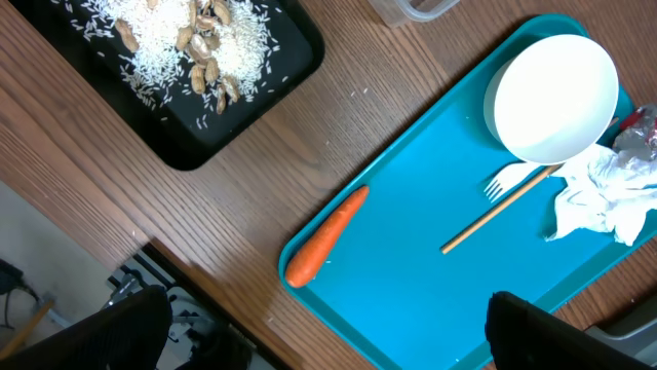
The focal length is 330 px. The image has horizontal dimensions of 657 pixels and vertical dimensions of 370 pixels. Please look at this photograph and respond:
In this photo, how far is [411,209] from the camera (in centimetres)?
37.7

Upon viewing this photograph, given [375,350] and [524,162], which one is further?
[375,350]

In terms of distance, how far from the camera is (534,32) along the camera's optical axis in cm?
33.4

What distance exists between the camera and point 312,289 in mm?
396

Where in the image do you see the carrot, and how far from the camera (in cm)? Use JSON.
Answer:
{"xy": [323, 236], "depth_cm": 35.8}

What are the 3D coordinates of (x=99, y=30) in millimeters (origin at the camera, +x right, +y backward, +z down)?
(-216, -308, -145)

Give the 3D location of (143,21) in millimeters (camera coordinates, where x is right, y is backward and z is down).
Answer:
(-172, -304, -152)

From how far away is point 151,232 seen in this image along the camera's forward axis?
14.41 inches

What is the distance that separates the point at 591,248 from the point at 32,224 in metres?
1.555

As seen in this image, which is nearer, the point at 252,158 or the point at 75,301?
the point at 252,158

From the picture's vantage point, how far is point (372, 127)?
1.157 ft

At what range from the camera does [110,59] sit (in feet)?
1.037

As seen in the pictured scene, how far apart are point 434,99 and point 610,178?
0.705 feet

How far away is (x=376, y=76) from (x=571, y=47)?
18.4 cm

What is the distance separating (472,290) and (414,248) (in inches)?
3.90

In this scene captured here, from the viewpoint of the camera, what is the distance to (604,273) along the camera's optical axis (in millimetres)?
404

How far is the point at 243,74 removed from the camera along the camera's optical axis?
323mm

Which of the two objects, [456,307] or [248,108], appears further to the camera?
[456,307]
